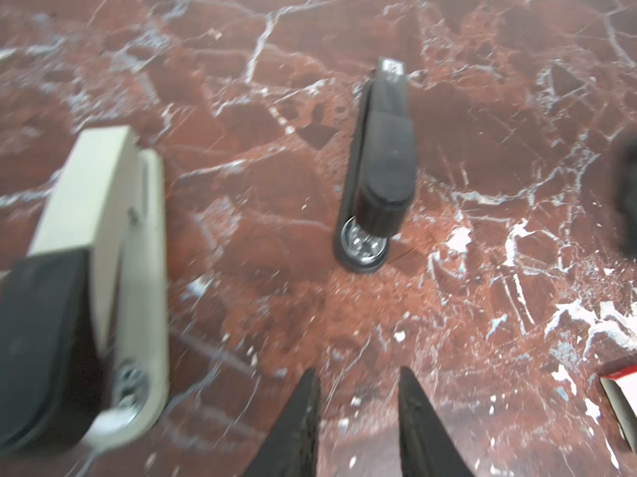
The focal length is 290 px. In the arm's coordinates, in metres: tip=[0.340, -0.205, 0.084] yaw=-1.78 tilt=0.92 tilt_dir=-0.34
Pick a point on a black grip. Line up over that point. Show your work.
Black grip: pixel (42, 342)
Where the gripper would land: (334, 378)
Error right in the picture ≈ -0.104 m
Error up in the picture ≈ 0.014 m
Picture right, in the arm's axes = (cos(yaw), sin(yaw)) = (cos(-1.78), sin(-1.78)) = (-0.208, -0.978)
Picture up, in the arm's axes = (-sin(yaw), cos(yaw)) = (0.978, -0.208)
Move = error right × picture right + error up × picture up = -0.104 × (-0.208, -0.978) + 0.014 × (0.978, -0.208) = (0.035, 0.099) m
Goal = tip + move = (0.340, -0.205) + (0.035, 0.099) = (0.375, -0.106) m
Distance to move = √(0.035² + 0.099²) = 0.105 m
Lined up already (within 0.02 m)? 0.105 ≥ 0.02, so no
